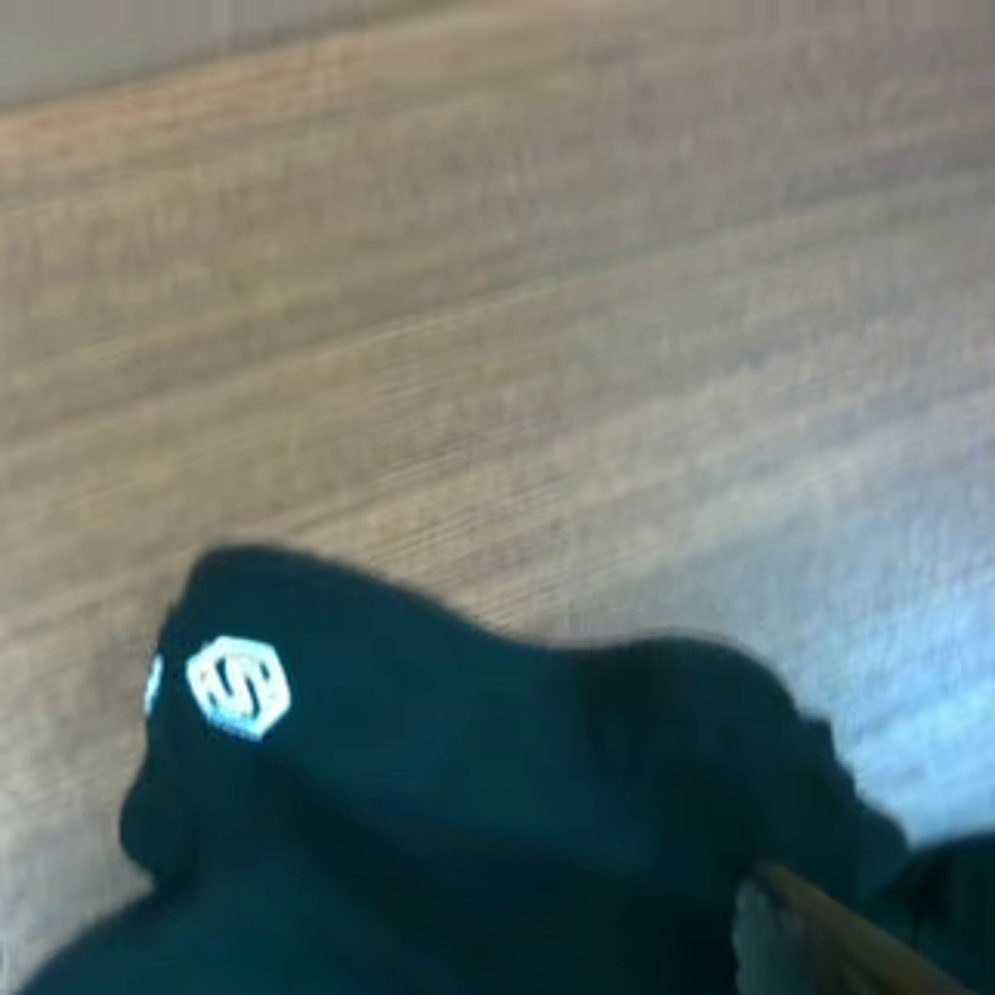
How much lateral travel brings the tool tip in line with the round white logo at pixel 236,678? Reply in plain English.
Answer: Estimate: 2.6 cm left.
Would you say the fabric at pixel 455,817 is less than 5 cm from the gripper's fingertips? Answer yes or no.
Answer: No.
depth from camera for the round white logo at pixel 236,678
Reply in plain English.
Answer: Estimated at 19.6 cm.
